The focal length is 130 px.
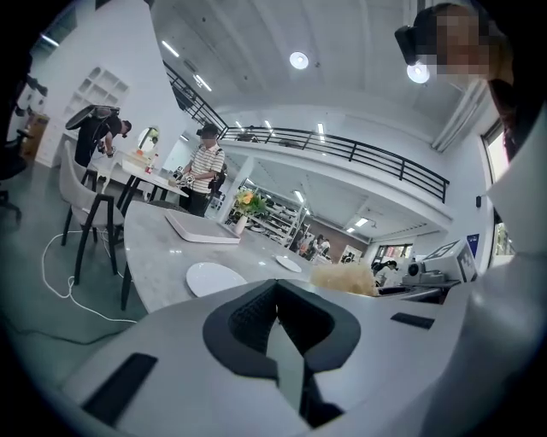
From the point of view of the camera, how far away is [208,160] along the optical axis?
142.8 centimetres

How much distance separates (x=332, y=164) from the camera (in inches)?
103.67

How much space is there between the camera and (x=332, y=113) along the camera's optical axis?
3.107 m

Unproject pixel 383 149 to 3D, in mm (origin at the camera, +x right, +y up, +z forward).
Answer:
(2692, 1707, 2436)

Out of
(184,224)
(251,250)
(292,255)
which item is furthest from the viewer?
(292,255)

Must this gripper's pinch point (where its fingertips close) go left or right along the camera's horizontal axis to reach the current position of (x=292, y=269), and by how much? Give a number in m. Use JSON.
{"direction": "right", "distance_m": 0.084}

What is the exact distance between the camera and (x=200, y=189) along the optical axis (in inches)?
57.55

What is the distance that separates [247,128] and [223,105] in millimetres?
1729

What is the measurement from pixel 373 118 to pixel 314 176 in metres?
2.576

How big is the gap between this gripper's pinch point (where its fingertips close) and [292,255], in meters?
0.928

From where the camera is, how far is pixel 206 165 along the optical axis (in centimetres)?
143.2

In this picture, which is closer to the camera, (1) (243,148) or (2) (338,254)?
(1) (243,148)

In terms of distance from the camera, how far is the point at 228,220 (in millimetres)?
3815

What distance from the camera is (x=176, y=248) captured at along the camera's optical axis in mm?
297

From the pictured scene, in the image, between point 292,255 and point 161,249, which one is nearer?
point 161,249

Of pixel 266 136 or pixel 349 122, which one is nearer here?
pixel 349 122

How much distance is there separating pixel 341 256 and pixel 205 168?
6.186m

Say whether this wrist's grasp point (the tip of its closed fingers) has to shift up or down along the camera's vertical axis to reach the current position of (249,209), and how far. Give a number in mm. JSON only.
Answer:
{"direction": "up", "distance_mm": 109}

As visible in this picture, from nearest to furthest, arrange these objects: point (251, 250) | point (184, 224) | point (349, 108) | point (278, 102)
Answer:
point (184, 224), point (251, 250), point (349, 108), point (278, 102)

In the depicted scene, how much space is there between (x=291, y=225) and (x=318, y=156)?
178.0 cm

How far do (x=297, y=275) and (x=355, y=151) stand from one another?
11.194 feet

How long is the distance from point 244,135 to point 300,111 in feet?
7.068

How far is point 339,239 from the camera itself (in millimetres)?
5621

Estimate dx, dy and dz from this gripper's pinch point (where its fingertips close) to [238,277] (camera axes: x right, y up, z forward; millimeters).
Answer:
(-110, -112, 221)

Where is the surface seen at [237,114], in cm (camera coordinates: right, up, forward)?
(-156.2, 427.2, 438.2)

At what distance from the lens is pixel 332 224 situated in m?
5.906

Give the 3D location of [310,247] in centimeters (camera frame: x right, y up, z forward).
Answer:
(146.8, -120.2, 516.7)
